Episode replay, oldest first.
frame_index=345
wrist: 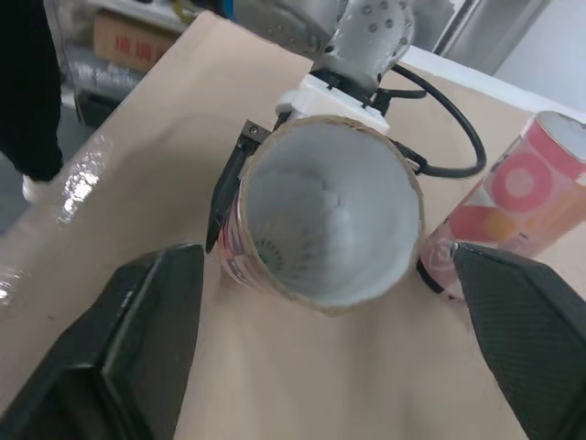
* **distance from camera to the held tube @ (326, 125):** 14.3 centimeters
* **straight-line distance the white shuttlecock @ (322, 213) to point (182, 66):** 29.6 centimeters
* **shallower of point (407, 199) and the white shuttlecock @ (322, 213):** point (407, 199)
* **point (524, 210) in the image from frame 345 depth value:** 24.5 centimeters
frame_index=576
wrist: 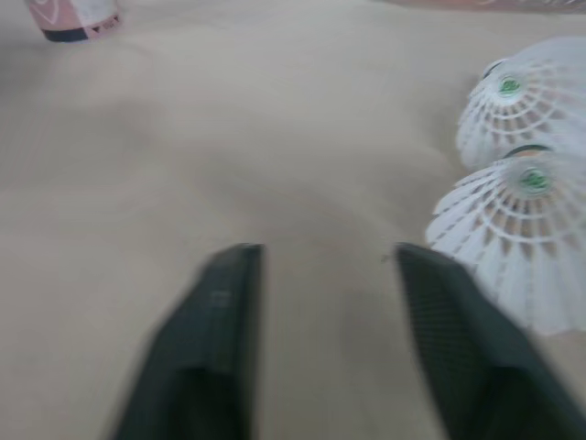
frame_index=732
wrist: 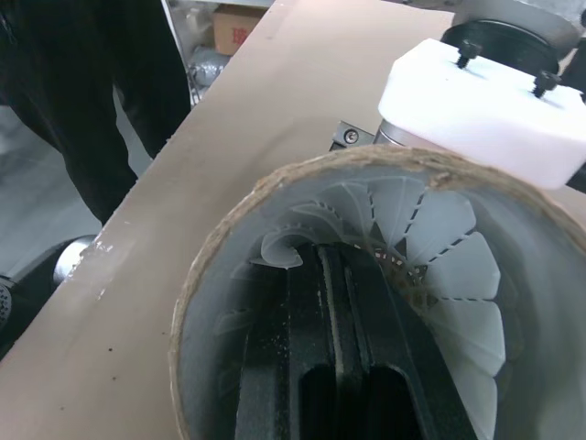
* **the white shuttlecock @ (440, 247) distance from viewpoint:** 8.7 centimeters
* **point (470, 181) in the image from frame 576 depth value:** 13.6 centimeters
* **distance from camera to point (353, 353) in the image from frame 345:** 24.0 centimeters
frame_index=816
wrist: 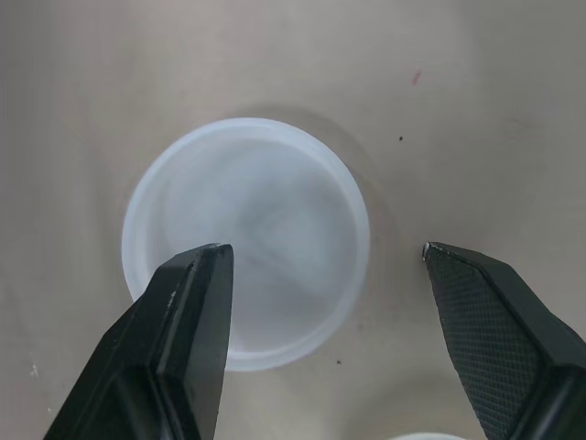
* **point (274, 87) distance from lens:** 10.7 centimeters
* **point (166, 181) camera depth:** 10.2 centimeters
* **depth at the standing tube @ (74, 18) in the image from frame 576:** 28.2 centimeters
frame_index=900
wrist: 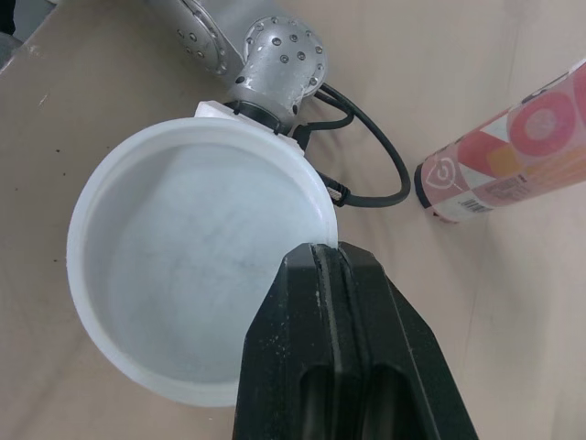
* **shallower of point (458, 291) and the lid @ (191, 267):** the lid @ (191, 267)
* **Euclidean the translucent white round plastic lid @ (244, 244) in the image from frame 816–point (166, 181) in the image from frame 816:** 2.8 centimeters
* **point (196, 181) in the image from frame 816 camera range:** 10.3 centimeters
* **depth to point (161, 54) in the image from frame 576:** 26.2 centimeters
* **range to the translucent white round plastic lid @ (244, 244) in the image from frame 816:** 10.3 centimeters
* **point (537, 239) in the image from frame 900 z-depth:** 35.0 centimeters
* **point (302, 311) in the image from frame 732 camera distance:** 6.4 centimeters
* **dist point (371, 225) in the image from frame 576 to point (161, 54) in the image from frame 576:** 21.5 centimeters
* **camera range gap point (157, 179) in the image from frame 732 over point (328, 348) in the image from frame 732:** 19.3 centimeters
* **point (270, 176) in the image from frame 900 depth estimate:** 10.8 centimeters
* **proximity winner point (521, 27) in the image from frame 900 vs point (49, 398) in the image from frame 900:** point (49, 398) in the image from frame 900
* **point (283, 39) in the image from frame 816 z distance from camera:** 10.8 centimeters
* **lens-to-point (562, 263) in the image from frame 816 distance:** 9.2 centimeters
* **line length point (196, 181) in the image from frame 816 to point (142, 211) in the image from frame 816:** 1.7 centimeters
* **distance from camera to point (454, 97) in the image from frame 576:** 20.1 centimeters
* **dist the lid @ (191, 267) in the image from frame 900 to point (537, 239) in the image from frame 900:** 36.2 centimeters
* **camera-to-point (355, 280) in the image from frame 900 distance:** 7.0 centimeters
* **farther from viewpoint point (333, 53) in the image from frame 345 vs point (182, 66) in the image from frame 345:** point (182, 66) in the image from frame 345
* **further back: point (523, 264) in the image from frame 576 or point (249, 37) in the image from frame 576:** point (249, 37) in the image from frame 576
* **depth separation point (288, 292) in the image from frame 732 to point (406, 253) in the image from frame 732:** 2.8 centimeters
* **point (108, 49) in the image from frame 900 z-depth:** 24.1 centimeters
